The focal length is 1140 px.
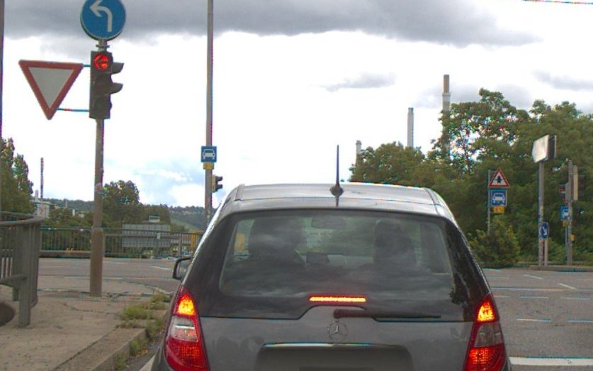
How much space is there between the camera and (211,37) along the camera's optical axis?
4667cm

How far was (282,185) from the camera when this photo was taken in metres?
5.59

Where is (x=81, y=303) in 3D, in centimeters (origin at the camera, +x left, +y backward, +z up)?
(265, -1433, -140)

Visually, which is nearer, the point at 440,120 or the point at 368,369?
the point at 368,369

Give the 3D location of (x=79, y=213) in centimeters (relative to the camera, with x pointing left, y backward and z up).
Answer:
(721, -3853, -91)

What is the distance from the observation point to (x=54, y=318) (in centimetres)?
1265

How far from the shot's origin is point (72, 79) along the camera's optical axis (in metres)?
15.2

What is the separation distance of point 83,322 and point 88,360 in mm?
3021

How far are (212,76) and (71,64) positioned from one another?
3119 centimetres

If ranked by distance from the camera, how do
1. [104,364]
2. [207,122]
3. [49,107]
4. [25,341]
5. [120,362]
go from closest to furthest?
1. [104,364]
2. [120,362]
3. [25,341]
4. [49,107]
5. [207,122]

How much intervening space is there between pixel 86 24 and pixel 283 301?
11.0 m

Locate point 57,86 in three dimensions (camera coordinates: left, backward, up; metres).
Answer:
(3.14, -15.17, 1.23)

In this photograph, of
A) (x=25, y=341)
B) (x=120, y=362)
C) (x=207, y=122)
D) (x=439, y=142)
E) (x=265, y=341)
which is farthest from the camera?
(x=439, y=142)

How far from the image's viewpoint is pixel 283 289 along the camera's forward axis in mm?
5217

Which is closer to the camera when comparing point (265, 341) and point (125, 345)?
point (265, 341)

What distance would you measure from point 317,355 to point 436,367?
555 millimetres

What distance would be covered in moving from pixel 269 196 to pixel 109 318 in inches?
307

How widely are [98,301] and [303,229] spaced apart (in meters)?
8.76

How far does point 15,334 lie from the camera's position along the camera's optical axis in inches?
438

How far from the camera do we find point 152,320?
11.9 meters

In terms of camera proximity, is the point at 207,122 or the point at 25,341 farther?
the point at 207,122

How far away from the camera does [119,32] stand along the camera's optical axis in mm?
15427

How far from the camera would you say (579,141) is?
53.5 metres
